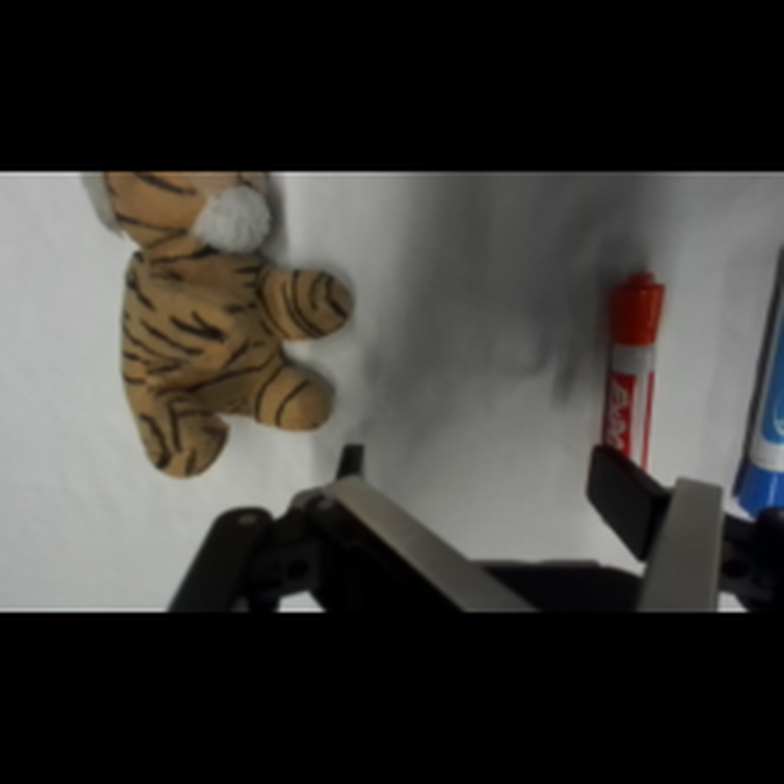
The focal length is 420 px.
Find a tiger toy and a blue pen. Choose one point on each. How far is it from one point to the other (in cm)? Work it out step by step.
Tiger toy: at (208, 323), depth ≈ 14.1 cm
Blue pen: at (764, 474), depth ≈ 20.3 cm
Offset across the image ≈ 24.7 cm
Depth offset = 20.3 − 14.1 = 6.2 cm
Distance = √(offset across the image² + depth offset²) = √(24.7² + 6.2²) = 25.5 cm
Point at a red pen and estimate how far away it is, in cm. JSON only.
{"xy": [635, 309], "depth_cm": 18.1}
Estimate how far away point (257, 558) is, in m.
0.096
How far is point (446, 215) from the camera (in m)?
0.187
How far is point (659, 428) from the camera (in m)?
0.211
